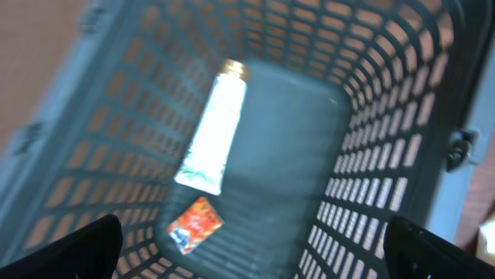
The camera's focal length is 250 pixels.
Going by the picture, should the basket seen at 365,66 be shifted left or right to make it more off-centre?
Right.
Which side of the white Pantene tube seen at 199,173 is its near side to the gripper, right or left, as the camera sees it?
Right.
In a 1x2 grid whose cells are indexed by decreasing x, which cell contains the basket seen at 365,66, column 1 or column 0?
Column 0.
